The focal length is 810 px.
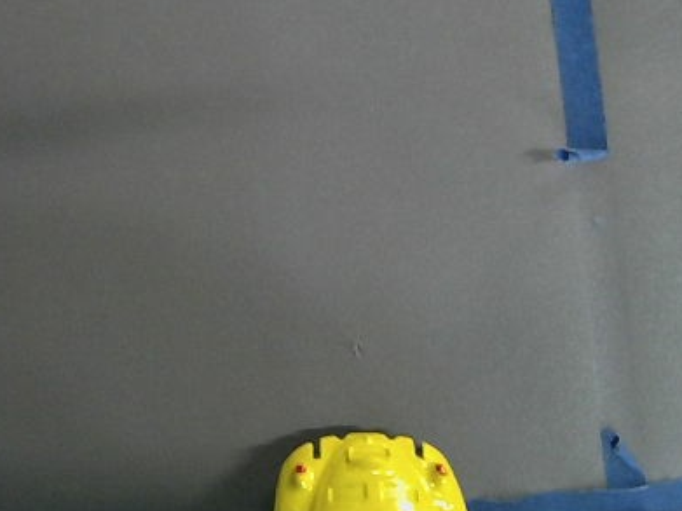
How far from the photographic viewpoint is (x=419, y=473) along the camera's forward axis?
0.618 feet

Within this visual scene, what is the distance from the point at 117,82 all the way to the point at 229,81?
0.095 feet

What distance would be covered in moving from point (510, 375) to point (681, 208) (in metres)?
0.061

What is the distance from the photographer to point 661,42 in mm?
214

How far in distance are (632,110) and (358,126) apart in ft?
0.231

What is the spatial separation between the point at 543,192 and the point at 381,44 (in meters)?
0.056

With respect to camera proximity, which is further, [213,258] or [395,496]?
[213,258]

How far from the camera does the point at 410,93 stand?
21.0cm

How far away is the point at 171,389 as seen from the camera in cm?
20.5

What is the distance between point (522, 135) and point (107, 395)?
126 millimetres

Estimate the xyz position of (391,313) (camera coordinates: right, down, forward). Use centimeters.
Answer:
(1.3, 1.5, 20.8)

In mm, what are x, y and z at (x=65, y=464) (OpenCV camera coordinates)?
(-71, 54, 203)

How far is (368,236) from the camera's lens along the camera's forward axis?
20.8 cm

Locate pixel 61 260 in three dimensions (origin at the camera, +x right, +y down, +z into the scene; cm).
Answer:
(-7.2, 0.1, 20.4)

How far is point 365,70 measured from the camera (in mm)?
209

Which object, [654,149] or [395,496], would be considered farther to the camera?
[654,149]

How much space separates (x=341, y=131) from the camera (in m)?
0.208

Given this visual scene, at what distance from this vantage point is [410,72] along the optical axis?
0.210 m

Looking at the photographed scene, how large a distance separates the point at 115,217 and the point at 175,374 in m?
0.043

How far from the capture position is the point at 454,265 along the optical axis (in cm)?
20.9
